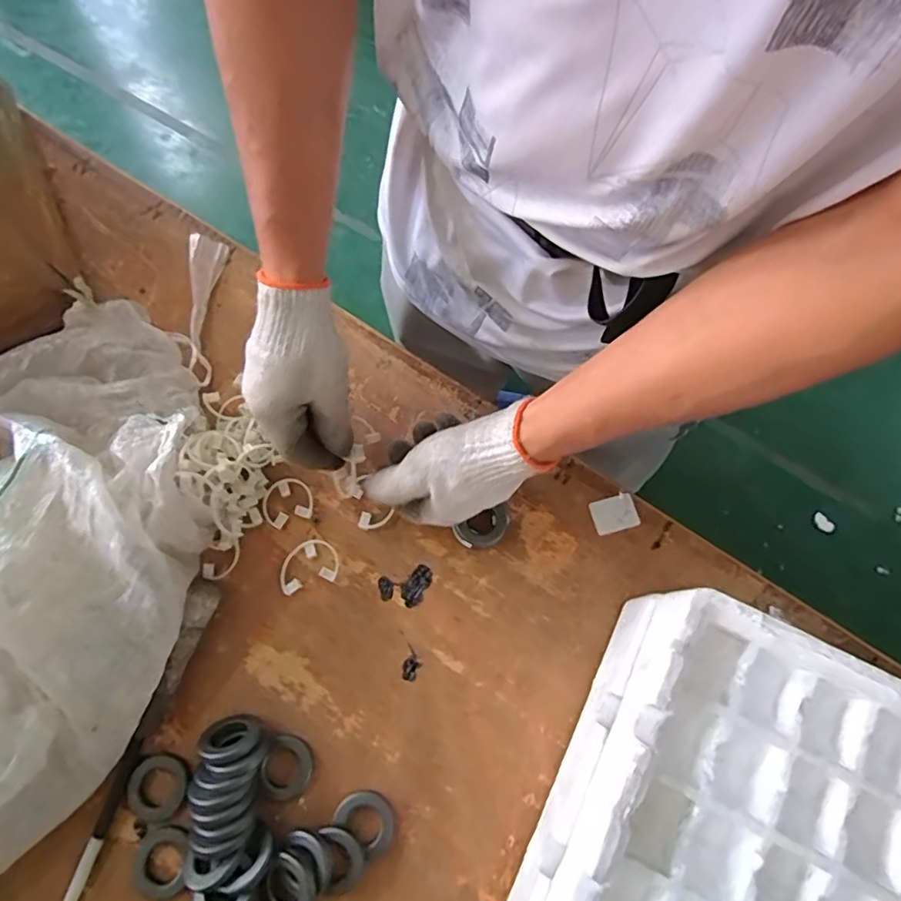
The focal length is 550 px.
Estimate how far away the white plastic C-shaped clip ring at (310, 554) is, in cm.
46.9
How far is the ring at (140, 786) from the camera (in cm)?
41.4
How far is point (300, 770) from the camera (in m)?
0.415
